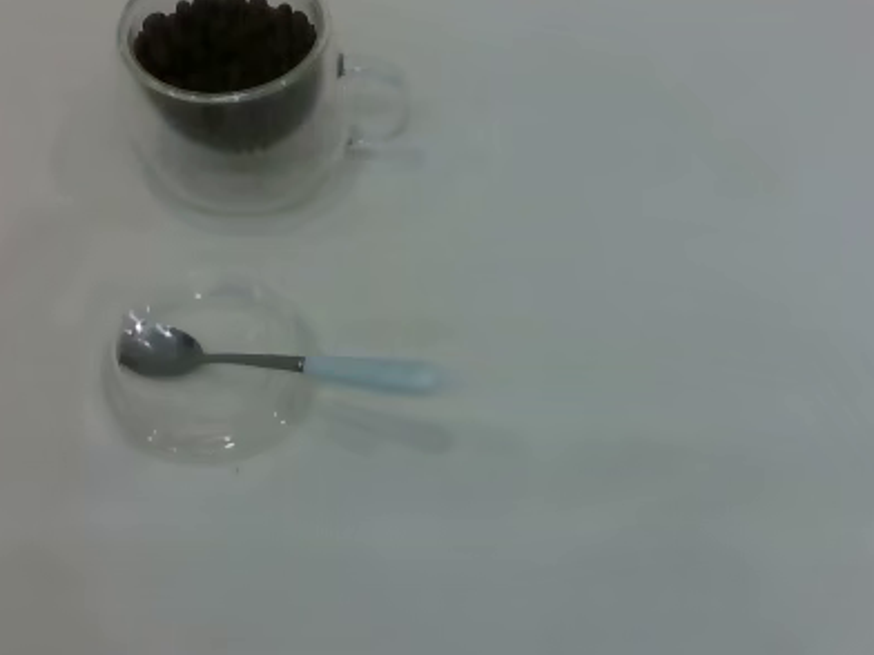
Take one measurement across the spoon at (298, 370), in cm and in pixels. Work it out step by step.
Real size ≈ 13.2 cm
Opposite edges: (118, 344), (433, 391)
Size in pixels = √((433 - 118)² + (391 - 344)²) = 318 px
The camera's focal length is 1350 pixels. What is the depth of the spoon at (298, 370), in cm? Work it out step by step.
Distance from the camera = focal length × real size / size in pixels = 1350 × 13.2 / 318 = 56.0 cm
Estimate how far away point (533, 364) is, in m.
0.572
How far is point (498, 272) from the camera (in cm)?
59.8
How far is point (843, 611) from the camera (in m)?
0.514
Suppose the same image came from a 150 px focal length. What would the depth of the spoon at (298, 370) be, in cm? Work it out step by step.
Distance from the camera = focal length × real size / size in pixels = 150 × 13.2 / 318 = 6.2 cm
